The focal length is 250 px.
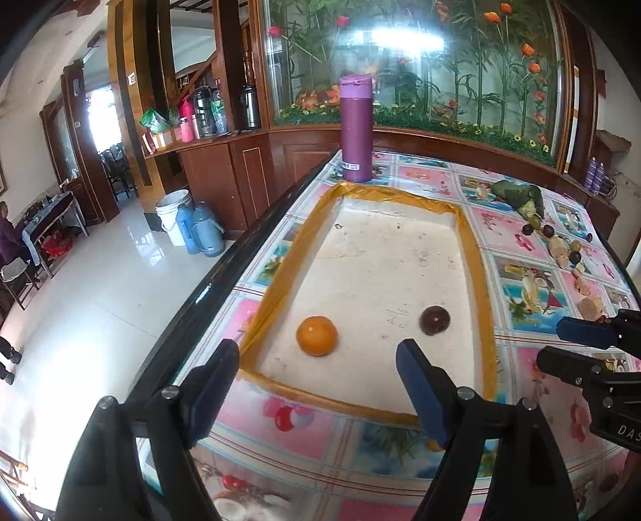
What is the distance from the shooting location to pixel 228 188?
1397 mm

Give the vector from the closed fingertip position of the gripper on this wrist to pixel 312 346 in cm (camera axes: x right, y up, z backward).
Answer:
(-0.3, -1.9, -5.3)

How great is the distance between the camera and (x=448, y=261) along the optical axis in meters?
0.270

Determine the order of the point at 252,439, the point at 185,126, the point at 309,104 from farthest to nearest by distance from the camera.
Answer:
the point at 185,126, the point at 309,104, the point at 252,439

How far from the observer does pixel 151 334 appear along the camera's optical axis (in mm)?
1125

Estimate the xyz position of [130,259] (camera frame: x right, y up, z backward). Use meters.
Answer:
(-1.617, 0.150, -1.690)

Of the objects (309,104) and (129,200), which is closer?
(309,104)

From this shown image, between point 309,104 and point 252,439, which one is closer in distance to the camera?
point 252,439

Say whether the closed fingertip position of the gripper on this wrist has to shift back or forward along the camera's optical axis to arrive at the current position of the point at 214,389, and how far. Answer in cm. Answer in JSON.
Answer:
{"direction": "back", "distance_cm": 5.2}

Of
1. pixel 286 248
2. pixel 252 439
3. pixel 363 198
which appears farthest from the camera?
pixel 363 198

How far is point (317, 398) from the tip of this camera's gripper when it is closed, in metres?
0.040

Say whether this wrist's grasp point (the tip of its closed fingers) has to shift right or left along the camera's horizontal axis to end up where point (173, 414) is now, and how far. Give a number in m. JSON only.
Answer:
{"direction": "left", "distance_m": 0.045}

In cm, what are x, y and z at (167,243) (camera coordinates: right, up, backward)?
(-125.4, 27.7, -179.2)

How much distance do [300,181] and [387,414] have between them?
0.468 meters

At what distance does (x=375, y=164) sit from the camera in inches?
20.78

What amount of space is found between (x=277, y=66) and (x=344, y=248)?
4.502 feet

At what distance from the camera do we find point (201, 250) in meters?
1.576

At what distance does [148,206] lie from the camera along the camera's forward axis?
179.7cm

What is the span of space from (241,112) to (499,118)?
5.026 feet

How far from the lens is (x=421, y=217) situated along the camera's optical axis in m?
0.329

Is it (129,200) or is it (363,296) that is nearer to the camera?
(363,296)

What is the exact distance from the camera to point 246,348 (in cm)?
16.1

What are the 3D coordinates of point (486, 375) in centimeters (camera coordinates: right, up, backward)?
(13.1, -7.7, -14.5)

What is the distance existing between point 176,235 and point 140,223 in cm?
110.7

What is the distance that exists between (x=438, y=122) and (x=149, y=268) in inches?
84.09

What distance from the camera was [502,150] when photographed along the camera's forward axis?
2.993 feet

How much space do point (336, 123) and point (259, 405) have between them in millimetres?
1352
